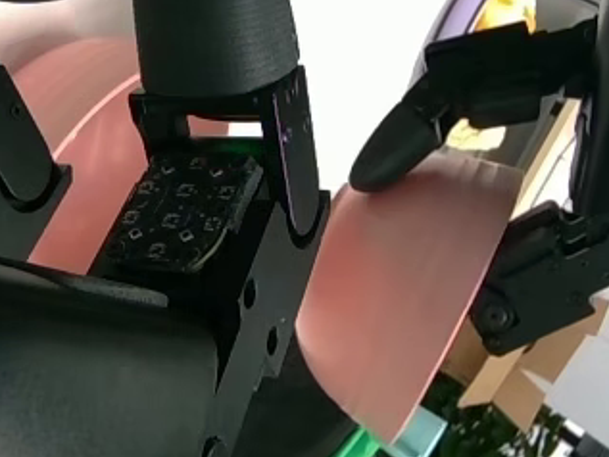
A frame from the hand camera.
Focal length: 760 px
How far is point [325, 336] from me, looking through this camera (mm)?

294

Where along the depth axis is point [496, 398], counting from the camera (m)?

2.299

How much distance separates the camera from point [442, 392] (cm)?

237.5

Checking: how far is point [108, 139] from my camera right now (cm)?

30.2

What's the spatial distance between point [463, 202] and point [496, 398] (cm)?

213.7

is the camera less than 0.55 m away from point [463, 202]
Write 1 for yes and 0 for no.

1

